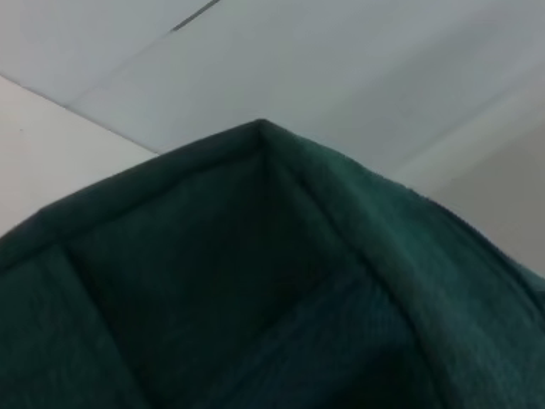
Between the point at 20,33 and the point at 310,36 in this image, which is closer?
the point at 20,33

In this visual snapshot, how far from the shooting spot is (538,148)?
1632mm

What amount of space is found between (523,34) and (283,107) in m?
0.383

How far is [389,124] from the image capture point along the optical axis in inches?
44.30

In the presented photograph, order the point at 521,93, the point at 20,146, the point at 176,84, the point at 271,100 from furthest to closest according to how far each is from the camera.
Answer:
the point at 521,93 > the point at 271,100 > the point at 176,84 > the point at 20,146

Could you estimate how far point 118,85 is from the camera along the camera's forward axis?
2.205 ft

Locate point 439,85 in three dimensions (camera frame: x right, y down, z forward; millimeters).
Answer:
(212, -151, 1093)

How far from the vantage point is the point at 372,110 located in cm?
104.0

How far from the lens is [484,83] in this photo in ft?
3.884

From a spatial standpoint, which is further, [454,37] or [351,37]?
[454,37]

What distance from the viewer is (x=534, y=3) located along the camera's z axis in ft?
3.283

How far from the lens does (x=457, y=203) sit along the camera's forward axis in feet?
5.438

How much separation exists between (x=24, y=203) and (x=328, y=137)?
0.591 metres

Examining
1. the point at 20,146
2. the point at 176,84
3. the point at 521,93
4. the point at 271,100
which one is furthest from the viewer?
the point at 521,93

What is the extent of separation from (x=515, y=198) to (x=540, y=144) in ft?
0.368

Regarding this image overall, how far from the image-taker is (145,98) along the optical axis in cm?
71.4

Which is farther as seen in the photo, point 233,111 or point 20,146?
point 233,111

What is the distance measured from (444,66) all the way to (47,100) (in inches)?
22.10

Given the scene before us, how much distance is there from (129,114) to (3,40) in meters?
0.186

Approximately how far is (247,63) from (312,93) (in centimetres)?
15.3

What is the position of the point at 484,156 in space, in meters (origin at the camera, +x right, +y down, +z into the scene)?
(0.400, -0.090, 1.625)

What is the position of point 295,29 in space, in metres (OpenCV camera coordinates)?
(0.020, -0.152, 0.740)

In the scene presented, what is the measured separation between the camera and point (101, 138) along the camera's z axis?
68.6 centimetres
